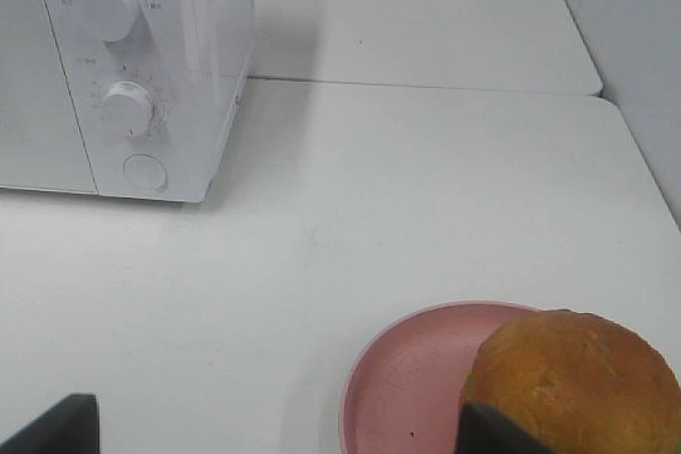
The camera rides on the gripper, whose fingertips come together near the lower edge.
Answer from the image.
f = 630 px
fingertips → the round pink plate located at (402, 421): 290 millimeters.
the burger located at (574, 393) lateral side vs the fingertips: Right.
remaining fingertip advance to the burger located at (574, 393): 154 millimeters.
